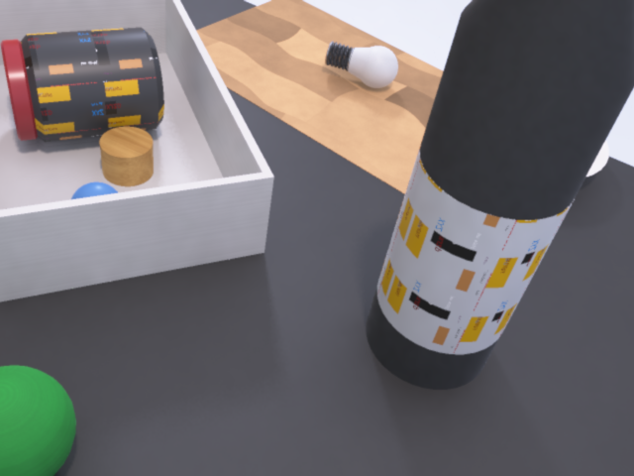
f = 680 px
Estimate how far from the lens the cylinder at (x=127, y=156) is. [metres] Tell me briefly. Estimated at 0.529 metres.
Pixel (x=274, y=447) is how far from the camera in metres? Answer in a sentence. It's about 0.408 metres away.
Is the bulb at (x=365, y=62) more in the foreground than pixel (x=71, y=427)? No.
Distance of the jar at (x=83, y=82) from the lens in metres? Answer in a sentence. I'd say 0.525 metres.
Depth reading at the ball at (x=7, y=424) in metres? Tell me briefly. 0.327 metres or so.
What is the depth value of pixel (x=75, y=245) in metres? Answer in a sentence. Its depth is about 0.445 metres.
